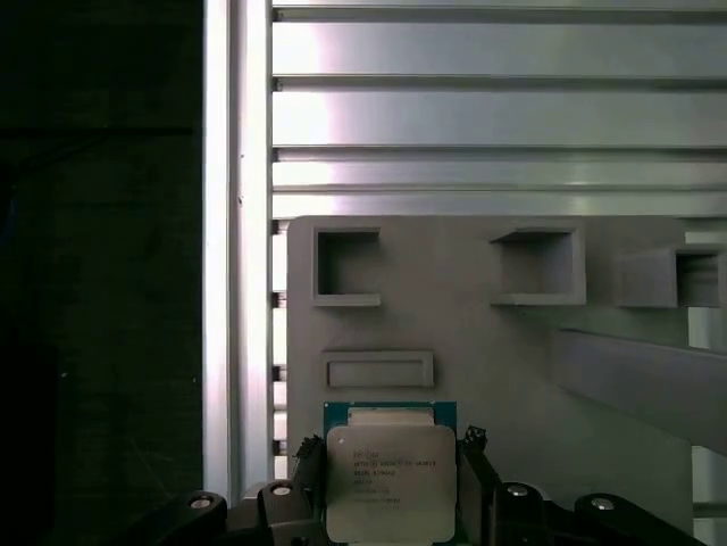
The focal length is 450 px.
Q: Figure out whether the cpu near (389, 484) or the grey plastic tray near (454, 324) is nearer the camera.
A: The cpu
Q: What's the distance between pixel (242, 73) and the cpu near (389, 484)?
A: 223 millimeters
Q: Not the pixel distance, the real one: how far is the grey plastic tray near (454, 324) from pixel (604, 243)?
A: 94 millimeters
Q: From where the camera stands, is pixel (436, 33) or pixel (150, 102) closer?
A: Pixel (436, 33)
